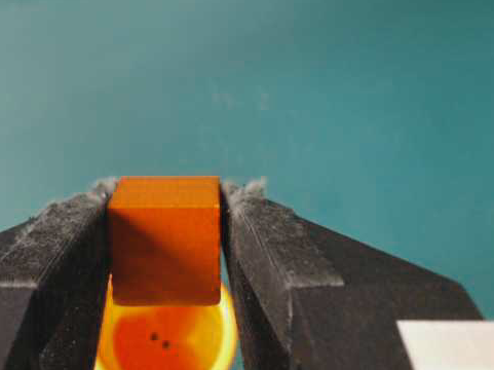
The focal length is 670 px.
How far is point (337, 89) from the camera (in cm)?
34.1
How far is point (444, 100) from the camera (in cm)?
33.9
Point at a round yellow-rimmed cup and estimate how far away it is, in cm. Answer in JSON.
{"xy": [159, 352], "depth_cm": 28.9}
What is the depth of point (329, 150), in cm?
33.1
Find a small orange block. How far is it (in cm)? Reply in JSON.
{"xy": [163, 218], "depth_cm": 14.5}
